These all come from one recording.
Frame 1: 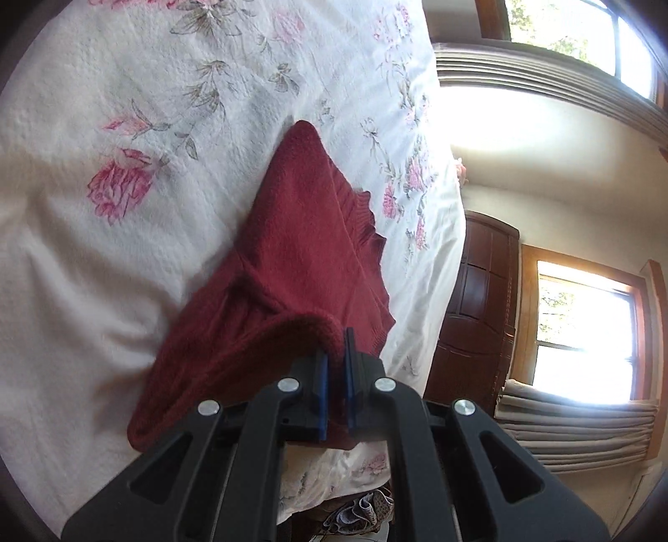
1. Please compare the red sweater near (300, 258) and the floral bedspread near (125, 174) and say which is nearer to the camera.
The floral bedspread.
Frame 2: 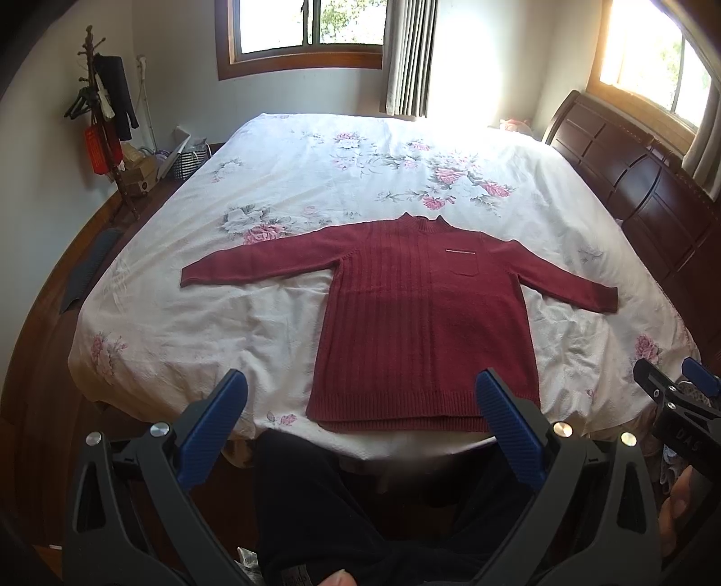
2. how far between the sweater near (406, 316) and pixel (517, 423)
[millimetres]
511 mm.
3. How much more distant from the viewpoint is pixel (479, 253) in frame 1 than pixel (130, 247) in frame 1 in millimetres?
1343 mm.
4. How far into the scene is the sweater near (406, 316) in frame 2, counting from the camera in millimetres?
588 mm.
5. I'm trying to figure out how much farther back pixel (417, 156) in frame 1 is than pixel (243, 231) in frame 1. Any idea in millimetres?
516 mm.
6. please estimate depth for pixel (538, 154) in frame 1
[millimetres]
1339 mm.
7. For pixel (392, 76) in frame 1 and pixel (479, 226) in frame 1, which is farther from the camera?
Pixel (479, 226) in frame 1.
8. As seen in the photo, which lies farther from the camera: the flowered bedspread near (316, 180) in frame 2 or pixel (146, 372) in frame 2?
The flowered bedspread near (316, 180) in frame 2.
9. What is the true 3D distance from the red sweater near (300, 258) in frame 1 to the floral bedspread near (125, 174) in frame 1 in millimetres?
188 mm.
